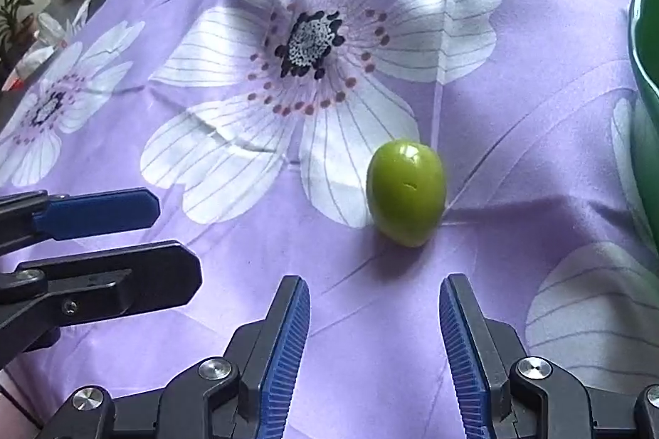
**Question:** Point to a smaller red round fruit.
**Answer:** I'd need a view that shows the smaller red round fruit, and this one doesn't.

